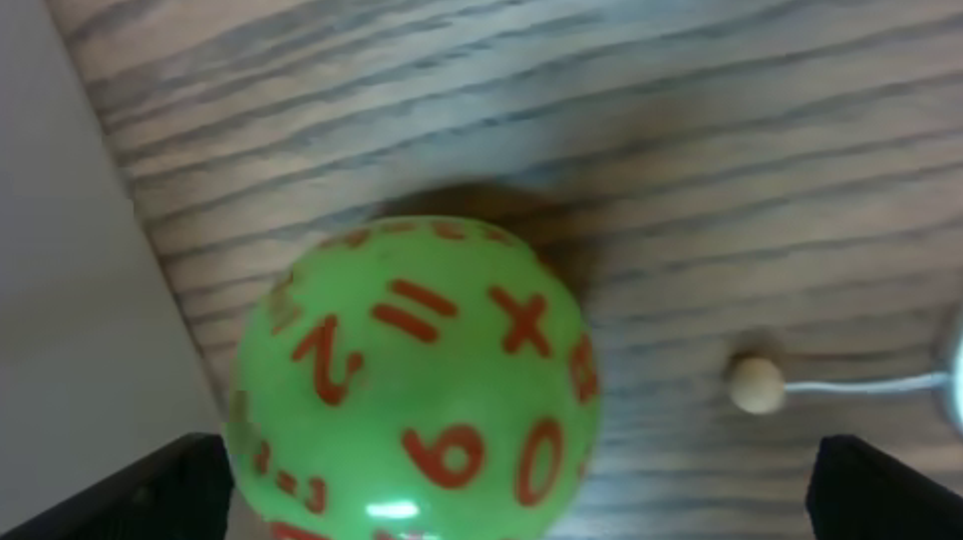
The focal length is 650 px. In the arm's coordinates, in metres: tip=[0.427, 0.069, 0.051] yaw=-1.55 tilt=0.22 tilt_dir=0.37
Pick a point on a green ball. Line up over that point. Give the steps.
Green ball: pixel (413, 403)
Spot straight below the gripper: (509, 473)
Offset right in the image ≈ -0.013 m
Offset up in the image ≈ 0.013 m
Image right, in the arm's axes = (cos(yaw), sin(yaw)) = (cos(-1.55), sin(-1.55)) = (0.021, -1.000)
Image up, in the arm's axes = (-sin(yaw), cos(yaw)) = (1.000, 0.021)
Move = offset right × image right + offset up × image up = -0.013 × (0.021, -1.000) + 0.013 × (1.000, 0.021) = (0.013, 0.013) m
Target = tip + move = (0.427, 0.069) + (0.013, 0.013) = (0.440, 0.082) m
Distance to move = √(0.013² + 0.013²) = 0.018 m
Lined up before the move (within 0.02 m)? 0.018 < 0.02, so yes
